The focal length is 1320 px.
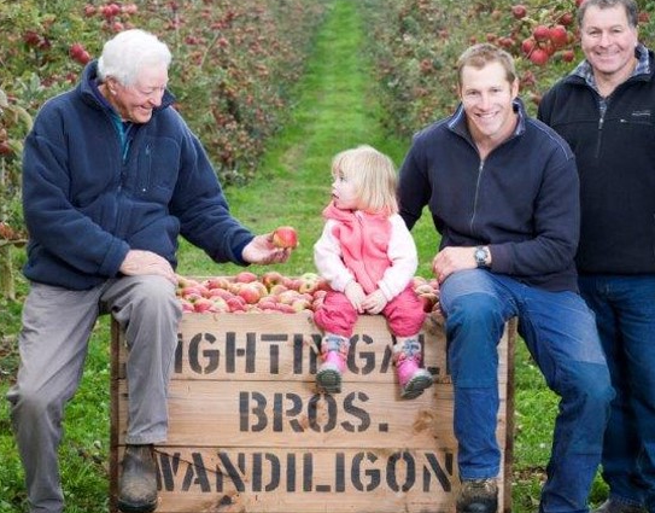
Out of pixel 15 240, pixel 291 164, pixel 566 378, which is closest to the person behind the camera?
pixel 566 378

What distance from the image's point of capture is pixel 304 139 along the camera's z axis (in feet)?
66.1

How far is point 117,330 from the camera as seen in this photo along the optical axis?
4.72 m

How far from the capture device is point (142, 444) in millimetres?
4655

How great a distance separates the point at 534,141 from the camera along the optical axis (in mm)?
4776

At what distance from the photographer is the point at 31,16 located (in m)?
6.71

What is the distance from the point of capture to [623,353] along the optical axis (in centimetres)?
515

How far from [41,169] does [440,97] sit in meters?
9.30

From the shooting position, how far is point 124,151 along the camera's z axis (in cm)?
486

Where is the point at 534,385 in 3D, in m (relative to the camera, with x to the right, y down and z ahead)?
(1.17, 0.73, 7.43)

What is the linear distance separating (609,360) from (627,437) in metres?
0.35

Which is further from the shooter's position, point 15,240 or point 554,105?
point 15,240

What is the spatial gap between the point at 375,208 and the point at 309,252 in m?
6.60

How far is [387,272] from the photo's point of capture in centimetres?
467

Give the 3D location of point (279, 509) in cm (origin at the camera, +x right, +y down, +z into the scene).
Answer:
(-18, 94, 490)

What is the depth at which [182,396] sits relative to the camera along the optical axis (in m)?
4.82

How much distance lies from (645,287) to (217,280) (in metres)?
1.70

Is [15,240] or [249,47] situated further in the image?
[249,47]

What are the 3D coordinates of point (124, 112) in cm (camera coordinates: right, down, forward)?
(-74, -53, 485)

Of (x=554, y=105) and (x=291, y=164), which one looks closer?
(x=554, y=105)

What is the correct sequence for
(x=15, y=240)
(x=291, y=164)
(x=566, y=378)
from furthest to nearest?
(x=291, y=164) > (x=15, y=240) > (x=566, y=378)

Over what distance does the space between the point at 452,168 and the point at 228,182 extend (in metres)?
11.2

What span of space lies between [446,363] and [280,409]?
0.64 m
